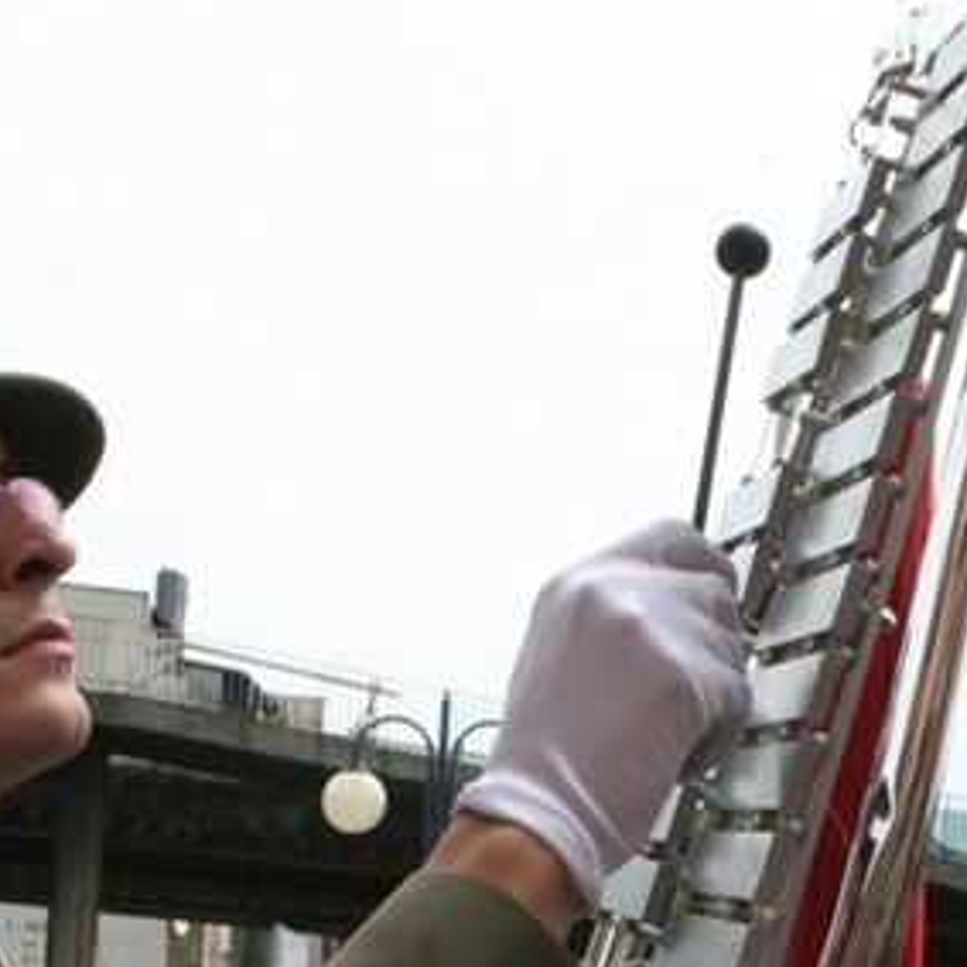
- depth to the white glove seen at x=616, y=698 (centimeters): 132.9
